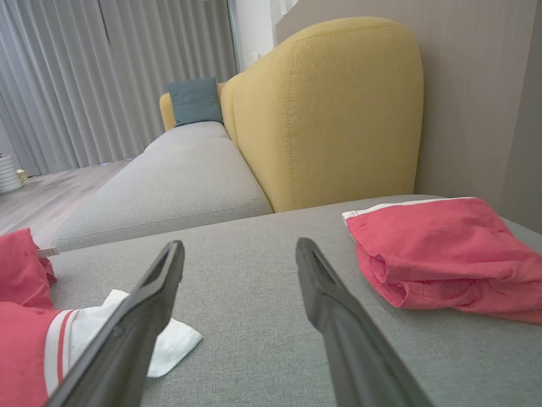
farthest of the spot at pixel (75, 230) and the spot at pixel (291, 381) = the spot at pixel (75, 230)
farthest of the spot at pixel (433, 221) and the spot at pixel (104, 122) = the spot at pixel (104, 122)
farthest of the spot at pixel (192, 42) and the spot at pixel (104, 294) = the spot at pixel (192, 42)
depth reading for the spot at pixel (427, 118) = 24.8 in
distance the spot at pixel (192, 42) to the spot at pixel (104, 294) = 145.8 in
direct distance the spot at pixel (427, 118)–the spot at pixel (433, 221) = 15.8 in
